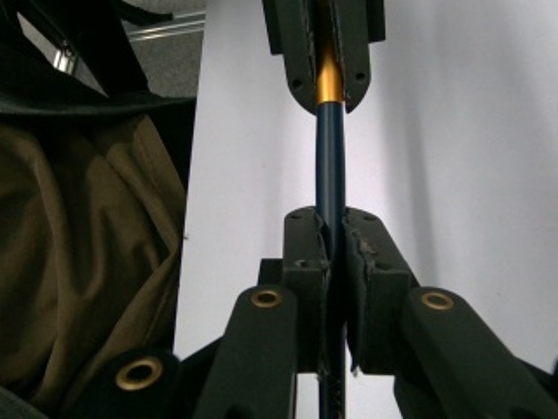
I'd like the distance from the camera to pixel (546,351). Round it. Approximately 15cm.
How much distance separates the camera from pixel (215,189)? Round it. Looks like 22cm.
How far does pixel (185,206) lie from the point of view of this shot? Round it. Pixel (185,206) sits about 33cm away.
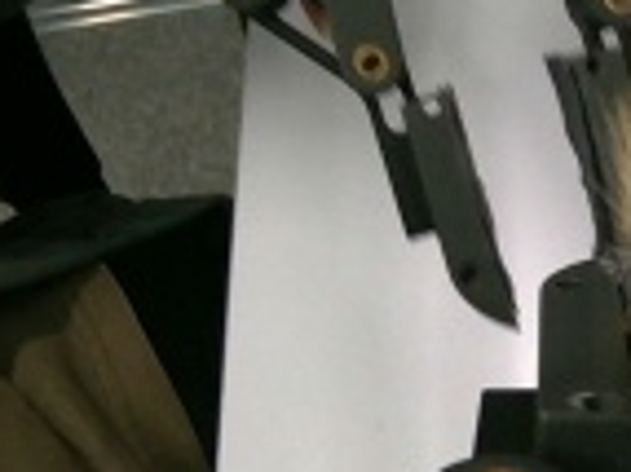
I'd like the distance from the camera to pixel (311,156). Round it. Approximately 31cm.
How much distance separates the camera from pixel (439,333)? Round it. Looks like 26cm.
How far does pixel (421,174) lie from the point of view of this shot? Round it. Pixel (421,174) sits about 15cm away.
